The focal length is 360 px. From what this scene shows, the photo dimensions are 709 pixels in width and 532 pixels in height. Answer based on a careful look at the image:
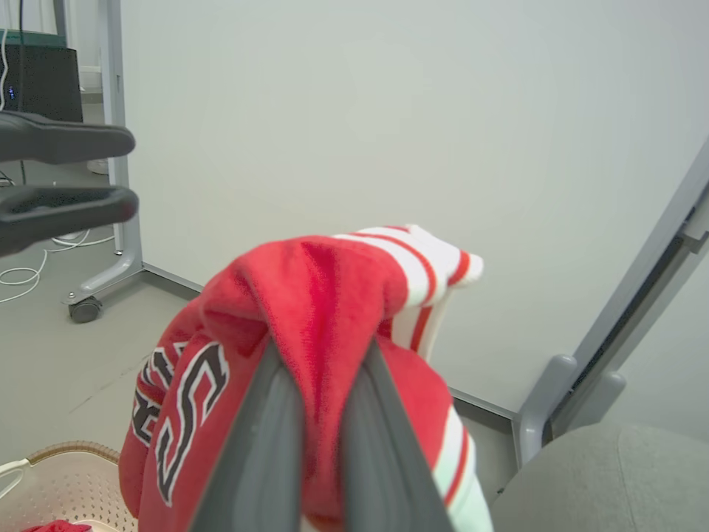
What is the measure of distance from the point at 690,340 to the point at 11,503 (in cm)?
94.6

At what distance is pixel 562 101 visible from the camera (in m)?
0.502

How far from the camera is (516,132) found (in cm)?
53.3

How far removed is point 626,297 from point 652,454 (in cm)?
29.7

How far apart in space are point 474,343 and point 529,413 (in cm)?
17.6

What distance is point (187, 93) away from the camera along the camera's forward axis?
0.659 m

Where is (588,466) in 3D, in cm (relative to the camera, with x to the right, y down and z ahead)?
(22.9, 19.7, 36.3)

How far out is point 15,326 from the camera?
712 mm

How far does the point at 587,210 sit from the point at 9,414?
3.236 ft

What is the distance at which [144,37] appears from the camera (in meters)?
0.637

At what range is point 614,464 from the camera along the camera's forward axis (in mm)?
351

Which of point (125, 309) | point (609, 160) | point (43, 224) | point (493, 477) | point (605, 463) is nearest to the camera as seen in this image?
point (43, 224)

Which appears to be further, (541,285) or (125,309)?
(125,309)

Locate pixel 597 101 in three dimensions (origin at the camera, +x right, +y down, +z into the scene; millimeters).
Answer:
(321, -218, 491)

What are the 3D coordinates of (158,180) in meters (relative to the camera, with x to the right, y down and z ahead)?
(-0.435, -0.189, 0.764)

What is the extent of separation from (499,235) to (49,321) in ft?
3.094

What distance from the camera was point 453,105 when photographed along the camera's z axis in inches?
21.34

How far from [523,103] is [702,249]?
32.6cm

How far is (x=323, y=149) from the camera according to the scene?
2.051 ft

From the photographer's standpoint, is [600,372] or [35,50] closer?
[600,372]

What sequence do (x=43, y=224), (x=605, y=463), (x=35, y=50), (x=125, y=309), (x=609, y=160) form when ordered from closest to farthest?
(x=43, y=224)
(x=605, y=463)
(x=609, y=160)
(x=125, y=309)
(x=35, y=50)

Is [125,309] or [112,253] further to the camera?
[112,253]

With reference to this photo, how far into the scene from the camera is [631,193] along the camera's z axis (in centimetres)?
52.3
